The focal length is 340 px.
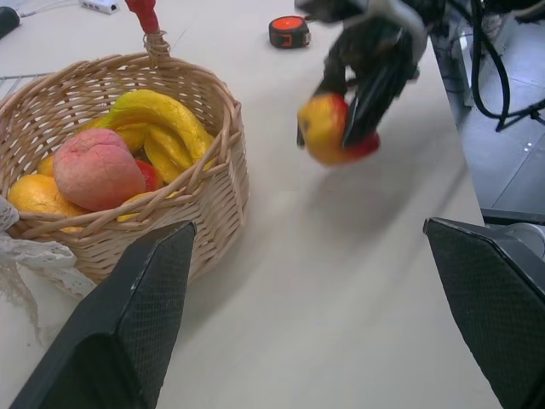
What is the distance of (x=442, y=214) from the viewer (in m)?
0.298

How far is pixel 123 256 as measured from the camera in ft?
0.242

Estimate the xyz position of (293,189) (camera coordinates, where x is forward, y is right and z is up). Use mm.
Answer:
(325, 20, 16)

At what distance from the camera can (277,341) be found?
23.7cm

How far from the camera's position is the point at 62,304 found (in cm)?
26.7

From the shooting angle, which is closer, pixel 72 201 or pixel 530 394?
pixel 530 394

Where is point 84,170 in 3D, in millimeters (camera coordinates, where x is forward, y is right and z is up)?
(214, -121, 23)

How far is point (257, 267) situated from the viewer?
0.275 metres

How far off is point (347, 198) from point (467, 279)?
235mm

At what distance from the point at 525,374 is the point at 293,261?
0.217m

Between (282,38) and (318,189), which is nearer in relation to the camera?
(318,189)

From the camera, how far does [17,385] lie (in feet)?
0.762

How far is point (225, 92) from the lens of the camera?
0.821ft

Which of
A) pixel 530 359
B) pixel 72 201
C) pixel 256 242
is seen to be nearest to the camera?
pixel 530 359

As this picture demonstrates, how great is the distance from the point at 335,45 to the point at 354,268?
17.4 centimetres

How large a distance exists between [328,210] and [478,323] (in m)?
0.232

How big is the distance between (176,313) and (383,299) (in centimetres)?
20.4

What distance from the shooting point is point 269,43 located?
0.532 m

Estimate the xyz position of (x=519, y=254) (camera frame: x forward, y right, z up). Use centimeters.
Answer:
(6.9, 5.1, -1.0)

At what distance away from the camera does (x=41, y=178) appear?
235 millimetres

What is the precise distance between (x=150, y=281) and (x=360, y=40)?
22.4 cm

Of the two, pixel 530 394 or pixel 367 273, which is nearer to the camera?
pixel 530 394

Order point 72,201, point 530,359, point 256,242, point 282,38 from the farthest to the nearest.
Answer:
point 282,38 → point 256,242 → point 72,201 → point 530,359
